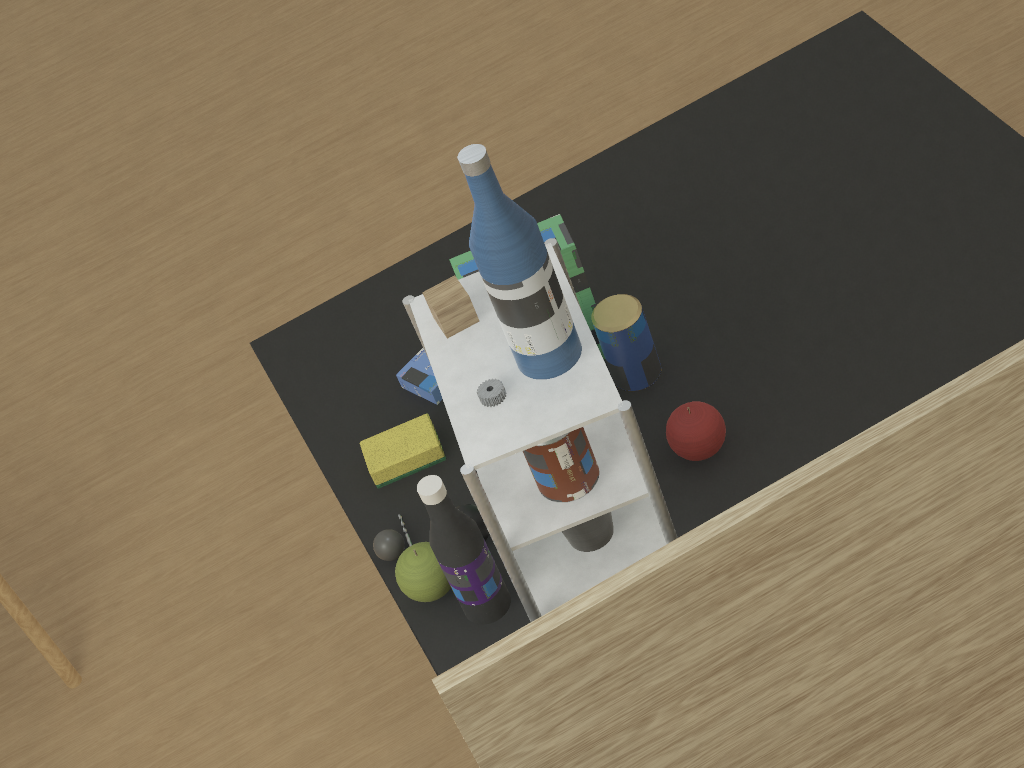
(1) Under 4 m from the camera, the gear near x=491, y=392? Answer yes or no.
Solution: Yes.
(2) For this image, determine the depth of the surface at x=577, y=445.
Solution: 2.08 m.
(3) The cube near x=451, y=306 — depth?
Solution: 2.13 m.
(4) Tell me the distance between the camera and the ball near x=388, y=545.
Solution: 2.33 m.
